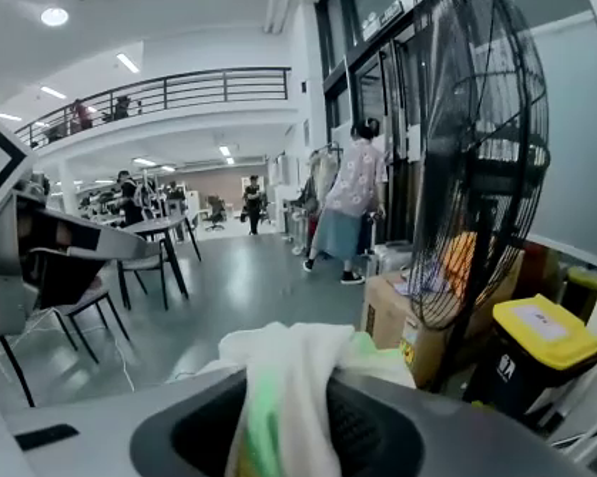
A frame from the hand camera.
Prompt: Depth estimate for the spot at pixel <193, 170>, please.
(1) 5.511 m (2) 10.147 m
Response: 1

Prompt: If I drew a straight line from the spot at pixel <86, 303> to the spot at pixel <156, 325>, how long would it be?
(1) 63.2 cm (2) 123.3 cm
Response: 1

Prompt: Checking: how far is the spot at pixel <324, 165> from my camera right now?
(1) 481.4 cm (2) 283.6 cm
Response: 2

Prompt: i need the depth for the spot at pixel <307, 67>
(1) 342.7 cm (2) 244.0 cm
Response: 1

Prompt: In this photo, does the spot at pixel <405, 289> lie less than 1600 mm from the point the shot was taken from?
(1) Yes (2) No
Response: 1

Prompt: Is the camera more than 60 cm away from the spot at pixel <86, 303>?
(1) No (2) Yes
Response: 2

